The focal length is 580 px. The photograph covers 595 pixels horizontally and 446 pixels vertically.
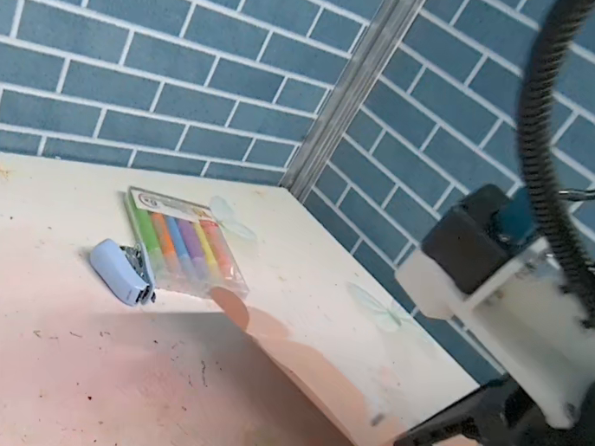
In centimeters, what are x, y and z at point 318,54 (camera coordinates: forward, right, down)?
(87.4, 1.4, -20.1)

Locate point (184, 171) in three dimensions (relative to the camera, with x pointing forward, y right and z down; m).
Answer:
(0.823, -0.161, -0.064)

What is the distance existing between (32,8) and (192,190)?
26.5cm

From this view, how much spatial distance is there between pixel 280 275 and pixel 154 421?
30.6cm

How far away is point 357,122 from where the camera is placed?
3.098 feet

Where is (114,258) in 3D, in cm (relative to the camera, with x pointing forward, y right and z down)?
(48.0, -15.6, 2.8)

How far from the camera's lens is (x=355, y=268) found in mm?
816

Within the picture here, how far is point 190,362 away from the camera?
0.463 m

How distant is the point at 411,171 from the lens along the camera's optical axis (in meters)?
0.886

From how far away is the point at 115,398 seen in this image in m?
0.382

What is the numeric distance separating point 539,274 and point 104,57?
0.517 m

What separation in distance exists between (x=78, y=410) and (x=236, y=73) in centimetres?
52.3

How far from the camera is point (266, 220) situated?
2.574ft

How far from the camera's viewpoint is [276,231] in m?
0.774

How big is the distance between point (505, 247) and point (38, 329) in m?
0.303

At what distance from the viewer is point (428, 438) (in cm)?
32.6

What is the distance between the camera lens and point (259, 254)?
2.270 feet

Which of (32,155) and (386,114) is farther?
(386,114)

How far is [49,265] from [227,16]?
38.3 centimetres
